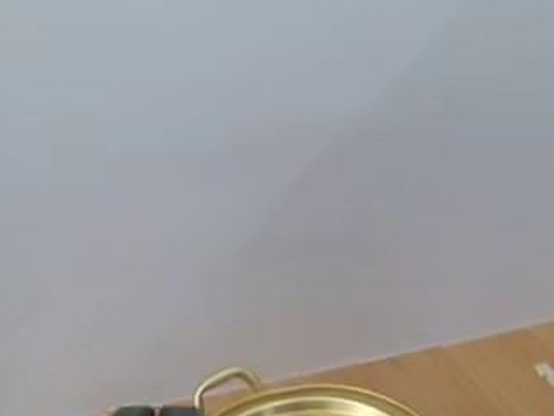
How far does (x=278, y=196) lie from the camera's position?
54.4 centimetres

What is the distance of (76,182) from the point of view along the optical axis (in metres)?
0.51

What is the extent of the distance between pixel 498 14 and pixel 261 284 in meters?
0.28

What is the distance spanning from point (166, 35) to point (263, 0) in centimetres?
7.2

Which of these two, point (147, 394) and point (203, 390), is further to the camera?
point (147, 394)

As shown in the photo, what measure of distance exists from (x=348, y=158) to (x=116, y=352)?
25.1cm

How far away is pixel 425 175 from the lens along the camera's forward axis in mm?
565

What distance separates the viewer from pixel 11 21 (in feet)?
1.51

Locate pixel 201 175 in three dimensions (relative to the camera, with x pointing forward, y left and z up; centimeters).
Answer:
(52.5, 5.9, 2.4)

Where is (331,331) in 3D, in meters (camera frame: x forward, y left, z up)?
(0.598, -0.047, -0.109)

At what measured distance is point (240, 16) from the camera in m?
0.49

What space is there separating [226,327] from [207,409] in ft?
0.24

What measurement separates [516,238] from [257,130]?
0.25 meters

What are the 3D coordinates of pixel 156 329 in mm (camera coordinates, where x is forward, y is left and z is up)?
(563, 102, -103)

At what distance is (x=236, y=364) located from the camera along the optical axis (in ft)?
1.94

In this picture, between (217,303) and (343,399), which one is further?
(217,303)

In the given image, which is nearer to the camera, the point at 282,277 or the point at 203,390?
the point at 203,390

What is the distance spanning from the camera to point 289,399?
0.46 m

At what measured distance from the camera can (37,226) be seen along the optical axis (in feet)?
1.68

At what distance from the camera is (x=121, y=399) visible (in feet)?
1.90

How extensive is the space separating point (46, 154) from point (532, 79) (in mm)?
378
